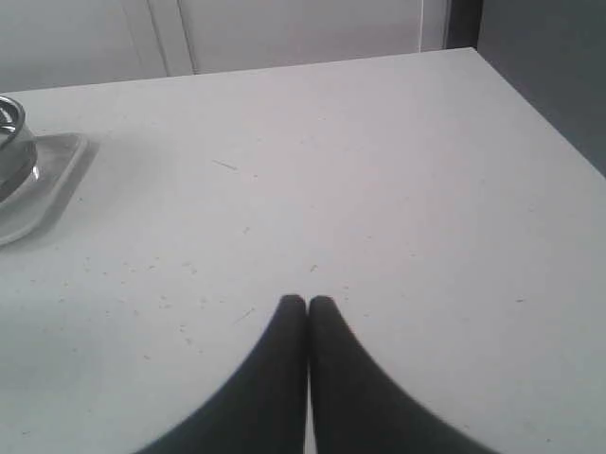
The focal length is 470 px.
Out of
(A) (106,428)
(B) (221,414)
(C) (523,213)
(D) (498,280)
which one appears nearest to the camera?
(B) (221,414)

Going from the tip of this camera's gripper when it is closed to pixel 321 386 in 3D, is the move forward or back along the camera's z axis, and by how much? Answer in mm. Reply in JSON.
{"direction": "back", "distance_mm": 30}

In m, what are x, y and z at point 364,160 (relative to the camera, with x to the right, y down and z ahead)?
(0.064, -0.047, 0.476)

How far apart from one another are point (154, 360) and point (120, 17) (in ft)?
3.127

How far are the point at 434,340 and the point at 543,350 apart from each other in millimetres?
63

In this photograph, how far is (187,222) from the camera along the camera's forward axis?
41.5 centimetres

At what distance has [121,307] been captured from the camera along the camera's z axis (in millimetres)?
338

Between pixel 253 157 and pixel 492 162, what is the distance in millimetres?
241

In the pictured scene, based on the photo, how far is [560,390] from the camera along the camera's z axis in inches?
10.32

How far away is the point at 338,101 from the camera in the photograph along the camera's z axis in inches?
23.57

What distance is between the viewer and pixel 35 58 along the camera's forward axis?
1.083m

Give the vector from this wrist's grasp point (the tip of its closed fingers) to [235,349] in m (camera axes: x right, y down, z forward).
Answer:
(-0.044, 0.058, 0.181)

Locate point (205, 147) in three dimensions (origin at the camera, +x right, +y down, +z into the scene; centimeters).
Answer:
(-10.9, -6.7, 52.9)

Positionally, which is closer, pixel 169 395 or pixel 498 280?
pixel 169 395

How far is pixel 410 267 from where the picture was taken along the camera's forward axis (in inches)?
13.71

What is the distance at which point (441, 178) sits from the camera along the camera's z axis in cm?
44.0

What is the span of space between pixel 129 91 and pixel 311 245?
1.485ft

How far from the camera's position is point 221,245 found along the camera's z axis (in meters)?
0.386

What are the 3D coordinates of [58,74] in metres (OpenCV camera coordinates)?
(-0.572, -0.310, 1.107)

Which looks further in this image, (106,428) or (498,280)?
(498,280)

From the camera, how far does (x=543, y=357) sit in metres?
0.279

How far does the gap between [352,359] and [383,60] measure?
2.225 feet

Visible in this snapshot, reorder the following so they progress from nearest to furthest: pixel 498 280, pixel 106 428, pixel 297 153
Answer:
pixel 106 428
pixel 498 280
pixel 297 153

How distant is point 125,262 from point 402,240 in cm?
22.4

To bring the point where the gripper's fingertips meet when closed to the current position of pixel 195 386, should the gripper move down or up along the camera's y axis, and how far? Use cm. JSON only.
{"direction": "down", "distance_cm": 7.5}

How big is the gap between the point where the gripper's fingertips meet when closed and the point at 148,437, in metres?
0.188

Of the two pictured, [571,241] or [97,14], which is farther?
[97,14]
